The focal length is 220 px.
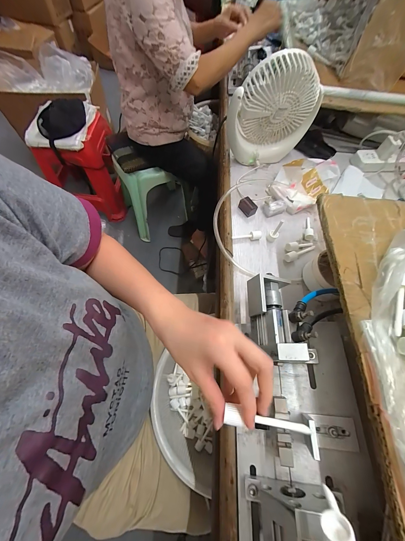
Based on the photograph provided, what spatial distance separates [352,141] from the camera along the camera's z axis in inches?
24.85

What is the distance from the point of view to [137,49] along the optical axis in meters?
0.603

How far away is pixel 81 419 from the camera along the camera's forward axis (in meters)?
0.199

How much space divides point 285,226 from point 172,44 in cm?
53.2

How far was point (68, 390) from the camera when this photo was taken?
0.191 metres

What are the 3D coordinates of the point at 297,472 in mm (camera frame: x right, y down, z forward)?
(121, 255, 274)

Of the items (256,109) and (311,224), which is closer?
(256,109)

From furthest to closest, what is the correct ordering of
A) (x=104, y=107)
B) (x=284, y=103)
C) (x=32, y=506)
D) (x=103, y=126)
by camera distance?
(x=104, y=107) → (x=103, y=126) → (x=284, y=103) → (x=32, y=506)

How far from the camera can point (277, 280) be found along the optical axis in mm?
343

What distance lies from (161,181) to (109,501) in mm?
982

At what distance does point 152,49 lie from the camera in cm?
56.2

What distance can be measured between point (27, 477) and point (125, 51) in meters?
0.924

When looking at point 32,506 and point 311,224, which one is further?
point 311,224

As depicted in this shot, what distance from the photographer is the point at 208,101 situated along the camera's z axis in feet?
3.153

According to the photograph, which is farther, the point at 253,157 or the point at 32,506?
the point at 253,157

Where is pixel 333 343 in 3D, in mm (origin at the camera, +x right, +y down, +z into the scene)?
(199, 111, 328)

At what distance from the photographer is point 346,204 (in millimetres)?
349

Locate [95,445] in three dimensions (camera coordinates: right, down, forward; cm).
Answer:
(-10.7, 17.4, 21.5)

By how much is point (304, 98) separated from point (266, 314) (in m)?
0.453

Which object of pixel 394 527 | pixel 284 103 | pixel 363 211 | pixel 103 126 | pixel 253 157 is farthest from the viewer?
pixel 103 126

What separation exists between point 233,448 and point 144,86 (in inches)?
37.61

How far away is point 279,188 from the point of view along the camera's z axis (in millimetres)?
498

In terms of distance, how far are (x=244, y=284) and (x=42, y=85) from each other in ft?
5.465
